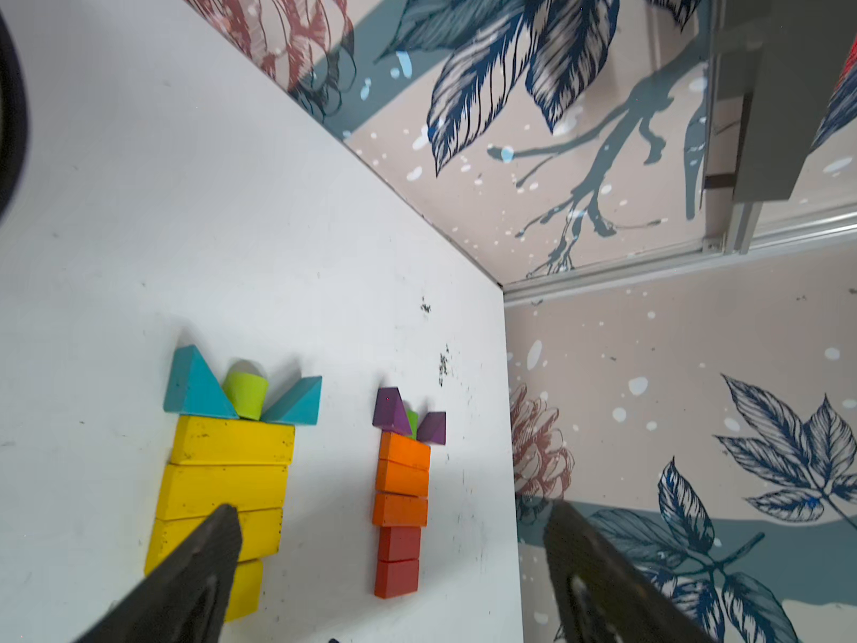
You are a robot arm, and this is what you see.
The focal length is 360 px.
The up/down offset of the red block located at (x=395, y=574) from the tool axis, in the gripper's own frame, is 32 centimetres down.
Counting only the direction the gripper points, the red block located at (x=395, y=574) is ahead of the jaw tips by 16 centimetres.
